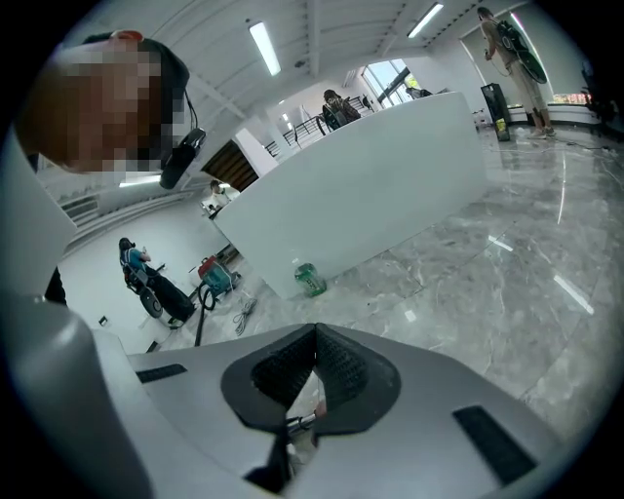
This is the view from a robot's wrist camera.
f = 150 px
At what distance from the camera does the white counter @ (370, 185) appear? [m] About 0.54 m
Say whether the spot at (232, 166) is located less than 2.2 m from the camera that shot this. No
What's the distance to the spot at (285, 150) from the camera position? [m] About 3.01 m
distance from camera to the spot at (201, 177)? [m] About 3.60 m
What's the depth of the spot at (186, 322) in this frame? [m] About 1.65 m
